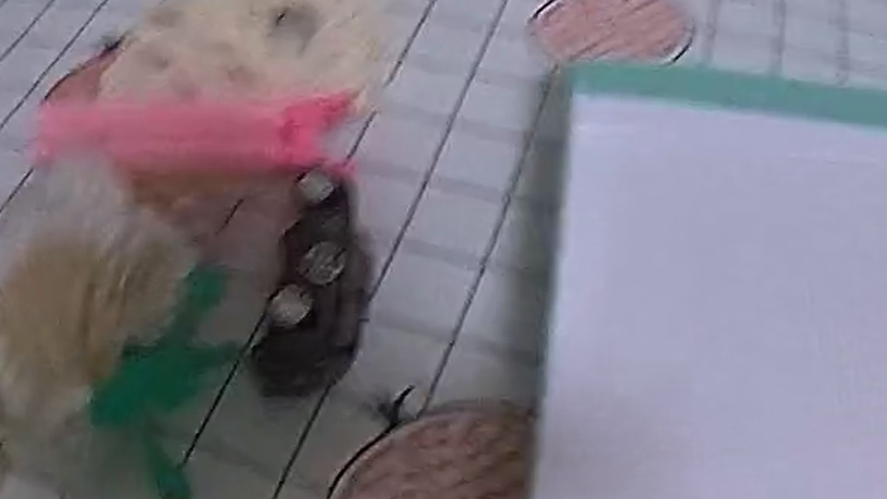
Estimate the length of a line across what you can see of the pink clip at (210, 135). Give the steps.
Real size ≈ 9.5 cm
Edge pixels: (34, 140), (328, 132)
Size in pixels = √((328 − 34)² + (140 − 132)²) = 294 px
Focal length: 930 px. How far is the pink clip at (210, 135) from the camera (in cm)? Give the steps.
Depth = focal length × real size / size in pixels = 930 × 9.5 / 294 = 30.1 cm
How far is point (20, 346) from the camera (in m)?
0.248
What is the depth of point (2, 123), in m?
0.353
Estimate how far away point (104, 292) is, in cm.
24.7
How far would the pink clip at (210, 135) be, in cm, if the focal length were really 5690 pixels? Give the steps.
Depth = focal length × real size / size in pixels = 5690 × 9.5 / 294 = 183.9 cm
